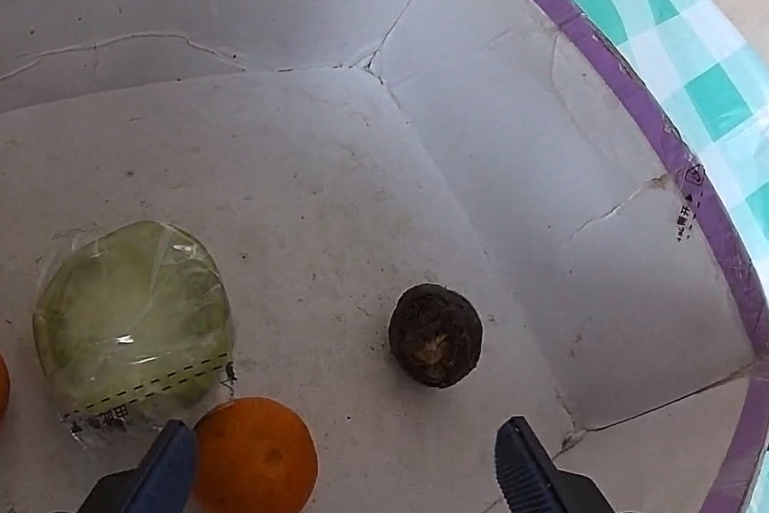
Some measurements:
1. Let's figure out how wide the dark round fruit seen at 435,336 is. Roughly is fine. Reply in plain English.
A grasp on the dark round fruit seen at 435,336 requires a jaw opening of about 4 cm.
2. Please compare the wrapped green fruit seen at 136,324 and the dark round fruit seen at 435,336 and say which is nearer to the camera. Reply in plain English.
Of the wrapped green fruit seen at 136,324 and the dark round fruit seen at 435,336, the lower depth value goes to the wrapped green fruit.
